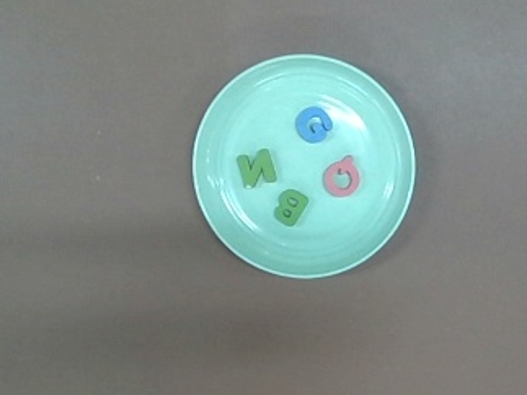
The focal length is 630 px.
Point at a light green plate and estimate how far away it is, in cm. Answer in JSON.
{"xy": [302, 154], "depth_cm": 58.1}
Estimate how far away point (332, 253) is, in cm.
59.0
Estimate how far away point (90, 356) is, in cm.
62.2
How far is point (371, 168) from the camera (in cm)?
58.1
